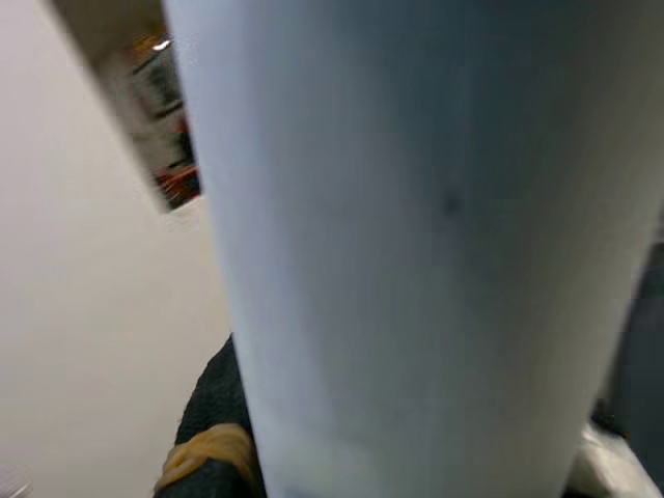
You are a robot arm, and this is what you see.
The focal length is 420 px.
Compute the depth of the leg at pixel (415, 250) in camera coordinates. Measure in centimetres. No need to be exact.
5
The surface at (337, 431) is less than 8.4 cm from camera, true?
Yes.
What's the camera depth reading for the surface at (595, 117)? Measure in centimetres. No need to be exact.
5
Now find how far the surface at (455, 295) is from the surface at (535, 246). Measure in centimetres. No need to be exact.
1
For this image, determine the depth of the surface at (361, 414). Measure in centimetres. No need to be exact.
6
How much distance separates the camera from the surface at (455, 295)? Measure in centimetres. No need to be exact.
5
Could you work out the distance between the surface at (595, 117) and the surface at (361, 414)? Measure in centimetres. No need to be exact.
5
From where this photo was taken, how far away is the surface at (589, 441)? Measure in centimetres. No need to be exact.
7
